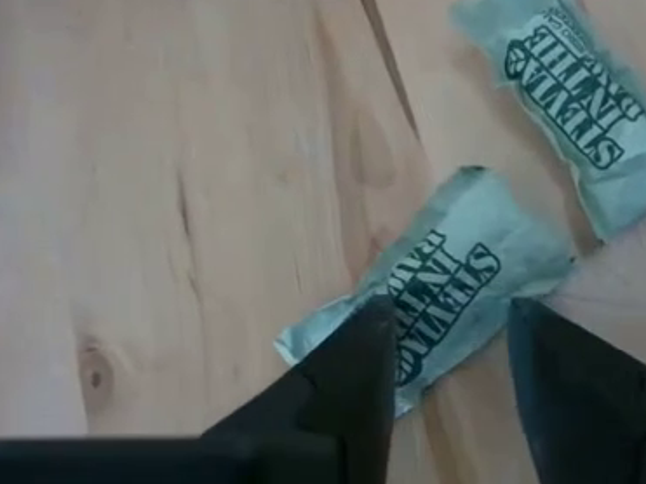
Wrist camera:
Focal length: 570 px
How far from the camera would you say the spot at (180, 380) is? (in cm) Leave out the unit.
12.6

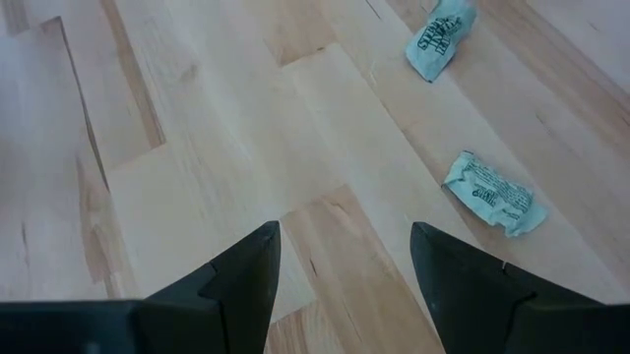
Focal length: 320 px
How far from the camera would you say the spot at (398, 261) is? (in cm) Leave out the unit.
16.6

